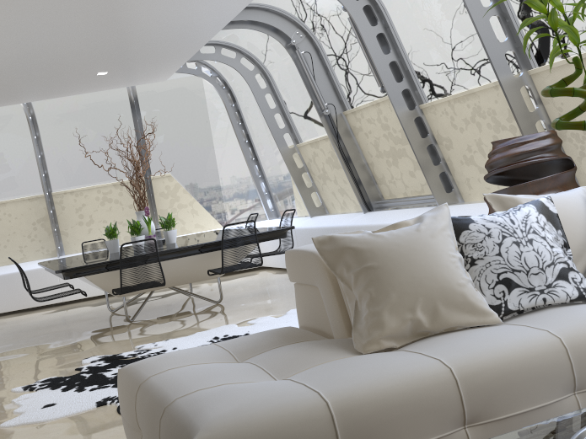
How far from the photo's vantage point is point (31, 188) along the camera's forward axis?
11.3 metres

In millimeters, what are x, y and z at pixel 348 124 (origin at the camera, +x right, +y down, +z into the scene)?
(641, -1103, 8665)

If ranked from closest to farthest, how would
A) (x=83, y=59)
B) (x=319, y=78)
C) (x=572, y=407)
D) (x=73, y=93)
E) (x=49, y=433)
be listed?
1. (x=572, y=407)
2. (x=49, y=433)
3. (x=83, y=59)
4. (x=319, y=78)
5. (x=73, y=93)

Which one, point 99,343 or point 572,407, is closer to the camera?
point 572,407

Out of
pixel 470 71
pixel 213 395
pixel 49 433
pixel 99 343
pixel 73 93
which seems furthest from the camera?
pixel 73 93

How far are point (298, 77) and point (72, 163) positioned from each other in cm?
409

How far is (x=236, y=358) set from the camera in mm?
3237

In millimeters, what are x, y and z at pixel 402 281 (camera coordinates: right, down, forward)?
(421, 236, 2940)

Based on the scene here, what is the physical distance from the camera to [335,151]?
8.70 meters

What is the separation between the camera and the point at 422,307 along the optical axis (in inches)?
115

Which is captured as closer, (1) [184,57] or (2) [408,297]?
(2) [408,297]

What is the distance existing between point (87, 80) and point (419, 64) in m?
4.20

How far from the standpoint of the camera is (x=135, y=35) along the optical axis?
23.7 ft

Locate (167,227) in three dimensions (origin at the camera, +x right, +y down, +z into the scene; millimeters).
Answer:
(-1464, 99, 8649)

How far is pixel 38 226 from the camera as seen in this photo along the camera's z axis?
11403 mm

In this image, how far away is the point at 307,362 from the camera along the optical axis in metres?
2.88

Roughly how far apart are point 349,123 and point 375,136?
476 millimetres

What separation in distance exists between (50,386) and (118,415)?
1.32 metres

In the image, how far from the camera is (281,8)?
27.1 ft

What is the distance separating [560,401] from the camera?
2678 mm

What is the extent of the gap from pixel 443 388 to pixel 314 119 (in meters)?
7.19

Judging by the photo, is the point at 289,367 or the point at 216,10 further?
the point at 216,10

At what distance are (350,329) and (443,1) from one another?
4.04m
